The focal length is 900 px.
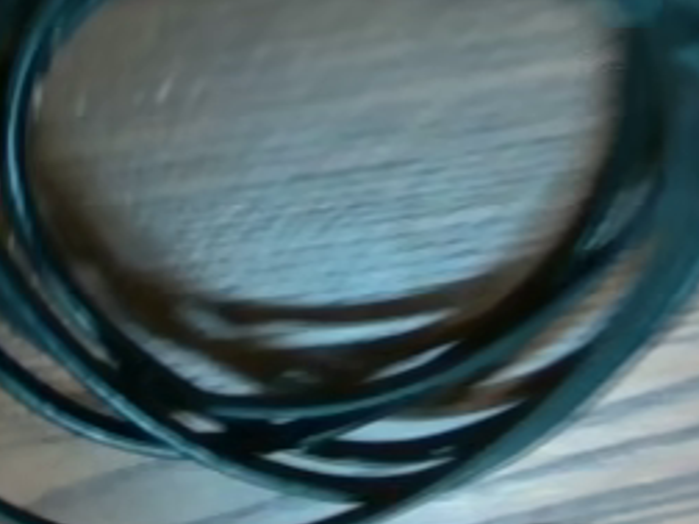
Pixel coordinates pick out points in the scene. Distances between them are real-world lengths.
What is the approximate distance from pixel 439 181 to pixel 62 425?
0.08 metres

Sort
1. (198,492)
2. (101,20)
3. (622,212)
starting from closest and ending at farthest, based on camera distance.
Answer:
(101,20) < (622,212) < (198,492)

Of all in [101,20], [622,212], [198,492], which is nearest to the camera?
[101,20]

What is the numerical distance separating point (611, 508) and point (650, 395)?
2.8 centimetres

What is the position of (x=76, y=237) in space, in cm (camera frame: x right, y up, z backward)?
(-4.8, 0.4, -15.4)

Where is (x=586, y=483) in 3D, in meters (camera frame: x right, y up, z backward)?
(0.046, -0.044, -0.186)

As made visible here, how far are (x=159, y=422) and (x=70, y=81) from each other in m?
0.06

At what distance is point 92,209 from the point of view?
0.499 feet

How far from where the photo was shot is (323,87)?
0.14 meters

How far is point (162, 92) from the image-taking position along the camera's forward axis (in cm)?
14.3

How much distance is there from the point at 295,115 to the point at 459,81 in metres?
0.03

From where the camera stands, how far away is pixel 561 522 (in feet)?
0.63

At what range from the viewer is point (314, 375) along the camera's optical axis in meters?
0.17

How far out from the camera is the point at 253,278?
0.526ft

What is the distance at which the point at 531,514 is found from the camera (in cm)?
18.9

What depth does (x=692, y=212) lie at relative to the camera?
0.512 ft

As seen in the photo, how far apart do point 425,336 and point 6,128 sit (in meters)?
0.08

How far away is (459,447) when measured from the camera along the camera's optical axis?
6.88 inches

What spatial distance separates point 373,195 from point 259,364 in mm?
40

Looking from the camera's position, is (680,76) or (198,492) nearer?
(680,76)

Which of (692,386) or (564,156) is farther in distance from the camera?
(692,386)

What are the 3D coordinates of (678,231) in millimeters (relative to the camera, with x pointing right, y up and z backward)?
(54, 5, -158)

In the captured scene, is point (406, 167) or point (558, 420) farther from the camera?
point (558, 420)
